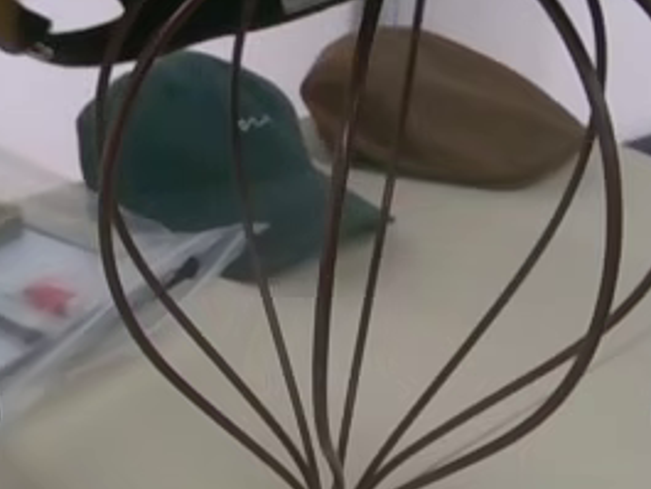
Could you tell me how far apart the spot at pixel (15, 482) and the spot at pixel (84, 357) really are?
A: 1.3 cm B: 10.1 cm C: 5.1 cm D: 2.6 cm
B
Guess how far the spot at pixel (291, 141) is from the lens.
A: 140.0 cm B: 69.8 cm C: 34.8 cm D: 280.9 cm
B
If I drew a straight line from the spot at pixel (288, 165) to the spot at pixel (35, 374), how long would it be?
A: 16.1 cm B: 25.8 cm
B
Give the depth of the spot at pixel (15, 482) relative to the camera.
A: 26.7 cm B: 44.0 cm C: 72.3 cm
B
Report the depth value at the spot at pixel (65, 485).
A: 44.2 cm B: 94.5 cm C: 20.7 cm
A
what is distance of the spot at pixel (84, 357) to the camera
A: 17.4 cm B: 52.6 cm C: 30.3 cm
B
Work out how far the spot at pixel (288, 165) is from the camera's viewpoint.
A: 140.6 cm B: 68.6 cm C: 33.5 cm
B
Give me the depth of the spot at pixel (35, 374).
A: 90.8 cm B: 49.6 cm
B
